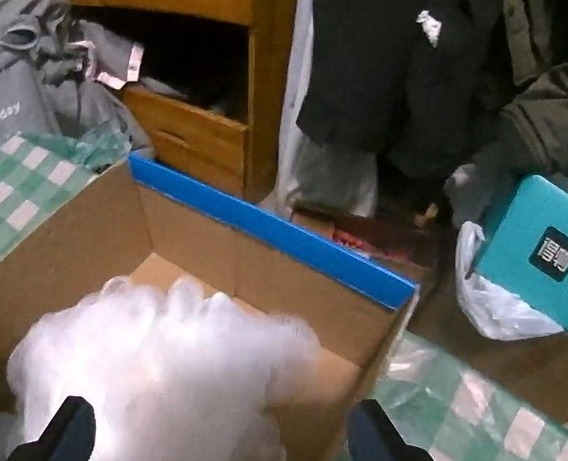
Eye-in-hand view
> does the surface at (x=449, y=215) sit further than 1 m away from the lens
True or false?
false
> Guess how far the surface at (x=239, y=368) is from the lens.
18.0 cm
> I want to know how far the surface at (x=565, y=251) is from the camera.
38.7 cm
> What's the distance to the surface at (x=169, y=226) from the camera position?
32.3 cm
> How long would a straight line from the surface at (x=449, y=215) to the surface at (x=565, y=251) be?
41.3 cm
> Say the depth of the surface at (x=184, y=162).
91.1 cm
